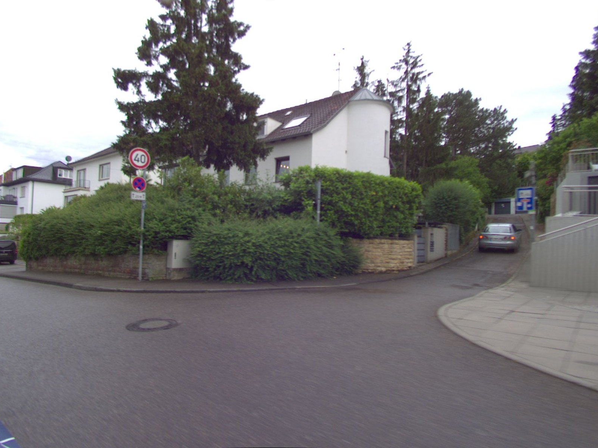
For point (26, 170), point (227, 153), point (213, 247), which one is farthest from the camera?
point (26, 170)

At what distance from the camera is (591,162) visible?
18283 millimetres

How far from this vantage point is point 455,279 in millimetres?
14077

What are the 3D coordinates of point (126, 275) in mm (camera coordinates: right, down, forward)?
(-5260, 1542, 11061)

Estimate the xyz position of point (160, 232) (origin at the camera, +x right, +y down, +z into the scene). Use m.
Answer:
(-3.98, 0.24, 10.50)

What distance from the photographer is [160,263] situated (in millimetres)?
10808

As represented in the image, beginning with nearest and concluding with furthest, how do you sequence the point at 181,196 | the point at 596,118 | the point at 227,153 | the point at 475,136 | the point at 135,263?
the point at 135,263
the point at 181,196
the point at 227,153
the point at 596,118
the point at 475,136

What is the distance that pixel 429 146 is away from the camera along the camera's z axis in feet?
120

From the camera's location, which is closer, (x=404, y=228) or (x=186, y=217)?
(x=186, y=217)

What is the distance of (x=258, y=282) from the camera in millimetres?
10549

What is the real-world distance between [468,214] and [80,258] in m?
18.3

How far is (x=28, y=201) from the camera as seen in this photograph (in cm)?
5281

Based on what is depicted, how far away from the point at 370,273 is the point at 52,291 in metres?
10.1

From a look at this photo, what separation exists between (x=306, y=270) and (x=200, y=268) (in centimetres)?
312

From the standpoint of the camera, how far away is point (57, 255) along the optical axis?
14.4 metres

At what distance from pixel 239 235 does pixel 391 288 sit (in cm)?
460

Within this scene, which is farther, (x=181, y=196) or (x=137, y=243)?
(x=181, y=196)

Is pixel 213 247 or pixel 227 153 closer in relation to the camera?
pixel 213 247

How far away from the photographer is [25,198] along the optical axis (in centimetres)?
5339

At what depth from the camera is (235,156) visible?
1541cm

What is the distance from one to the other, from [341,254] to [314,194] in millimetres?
2160

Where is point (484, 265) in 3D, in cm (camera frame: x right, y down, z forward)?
(802, 174, 1685)

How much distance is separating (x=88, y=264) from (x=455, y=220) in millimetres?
16772
